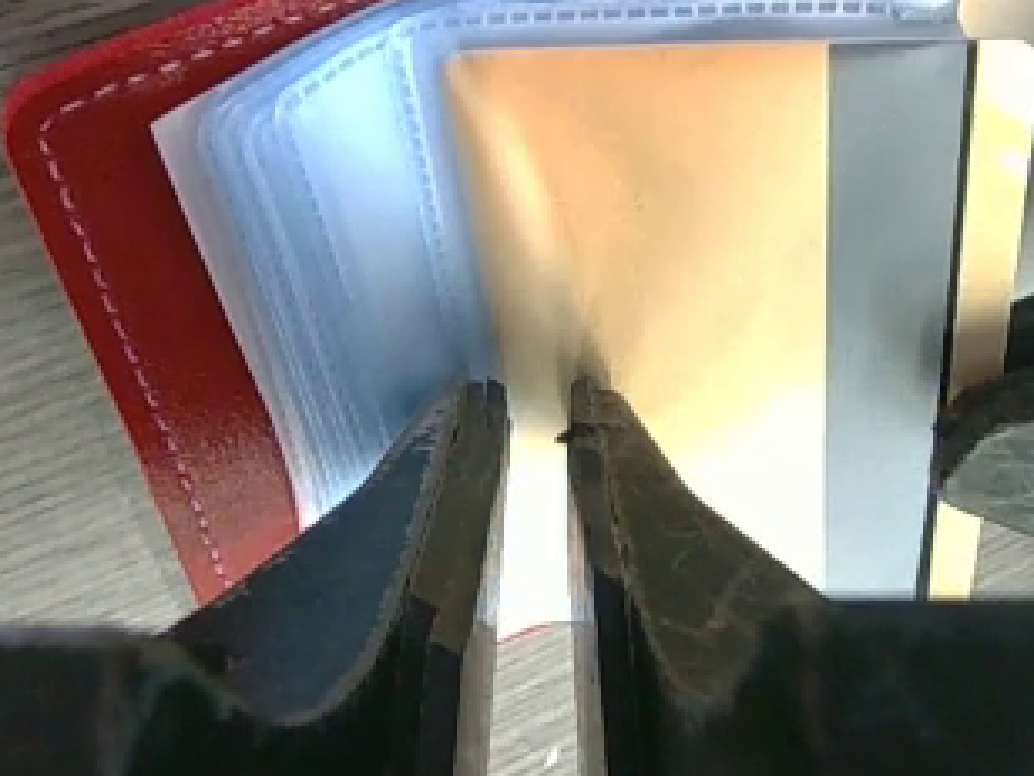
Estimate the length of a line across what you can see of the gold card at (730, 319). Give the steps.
Real span ≈ 5.5 cm
Opposite edges: (498, 341), (1010, 293)
Span in the image = √((1010 − 498)² + (341 − 293)²) = 514 px
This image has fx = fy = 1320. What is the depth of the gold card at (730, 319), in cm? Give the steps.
Depth = focal length × real span / span in the image = 1320 × 5.5 / 514 = 14.1 cm
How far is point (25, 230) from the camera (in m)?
0.121
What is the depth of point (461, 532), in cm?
9.7
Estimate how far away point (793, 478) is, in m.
0.159
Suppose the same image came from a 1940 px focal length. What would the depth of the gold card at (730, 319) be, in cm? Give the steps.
Depth = focal length × real span / span in the image = 1940 × 5.5 / 514 = 20.8 cm
